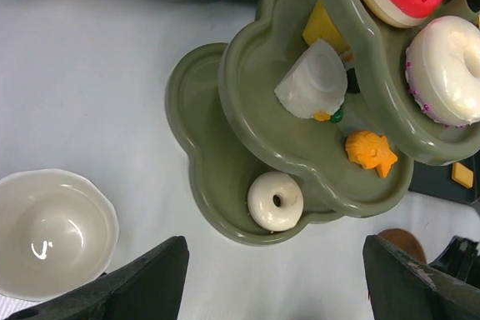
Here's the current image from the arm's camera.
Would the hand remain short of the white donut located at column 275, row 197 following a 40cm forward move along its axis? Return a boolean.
false
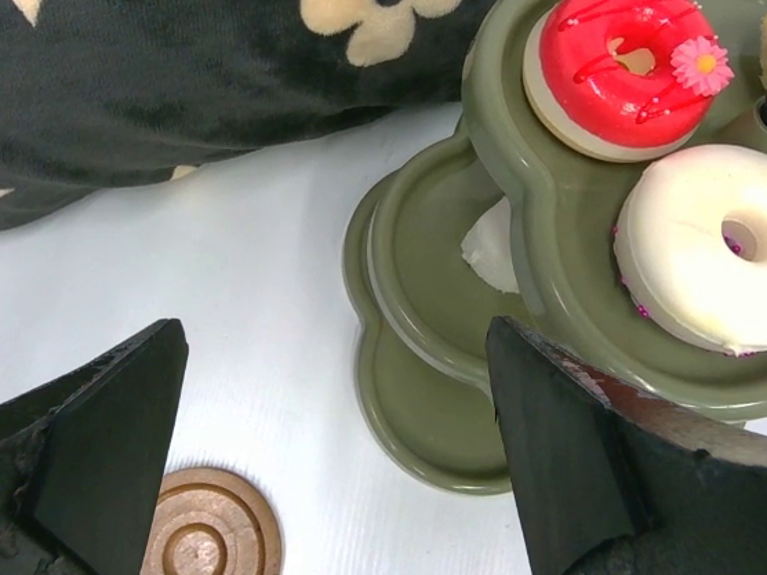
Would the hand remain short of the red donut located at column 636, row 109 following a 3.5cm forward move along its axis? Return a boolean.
true
